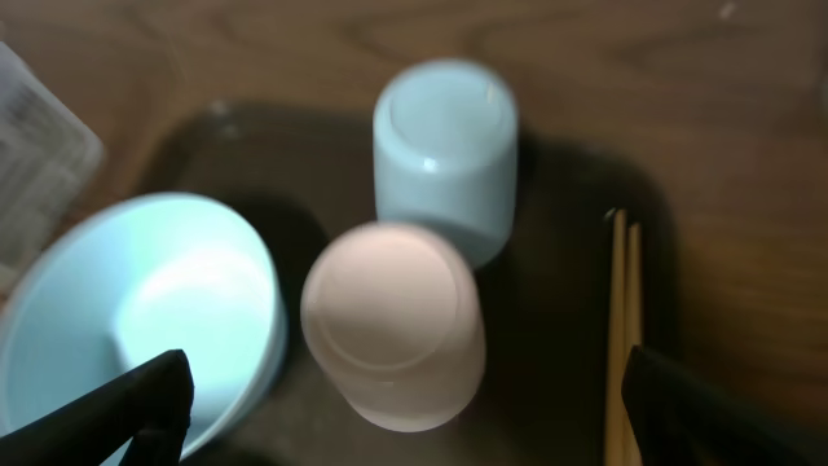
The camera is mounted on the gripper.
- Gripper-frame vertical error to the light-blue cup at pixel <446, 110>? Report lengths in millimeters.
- 46 millimeters up
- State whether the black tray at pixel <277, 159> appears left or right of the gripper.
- left
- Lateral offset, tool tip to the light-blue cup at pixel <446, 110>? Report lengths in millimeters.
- 14 millimeters to the right
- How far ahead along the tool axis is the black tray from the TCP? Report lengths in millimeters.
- about 186 millimeters
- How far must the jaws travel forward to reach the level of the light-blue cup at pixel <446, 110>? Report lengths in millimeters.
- about 97 millimeters
